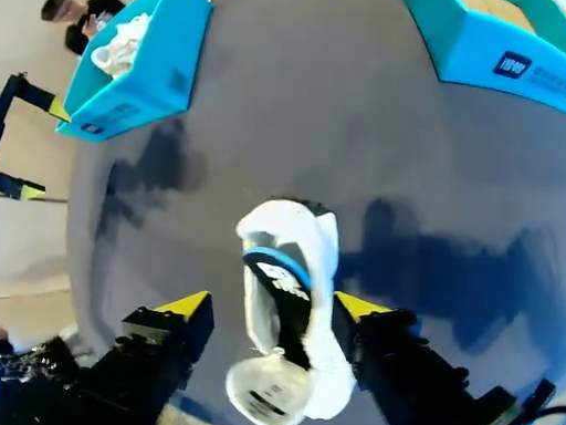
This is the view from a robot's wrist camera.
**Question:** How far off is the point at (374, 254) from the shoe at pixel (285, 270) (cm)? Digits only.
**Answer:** 13

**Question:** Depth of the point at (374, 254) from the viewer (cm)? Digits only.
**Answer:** 26

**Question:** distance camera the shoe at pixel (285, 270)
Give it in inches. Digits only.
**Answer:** 8

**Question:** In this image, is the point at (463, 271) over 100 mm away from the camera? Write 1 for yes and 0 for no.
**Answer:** 1

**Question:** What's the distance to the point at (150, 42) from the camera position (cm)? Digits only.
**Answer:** 24

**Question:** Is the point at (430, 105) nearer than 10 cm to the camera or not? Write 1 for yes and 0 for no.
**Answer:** 0

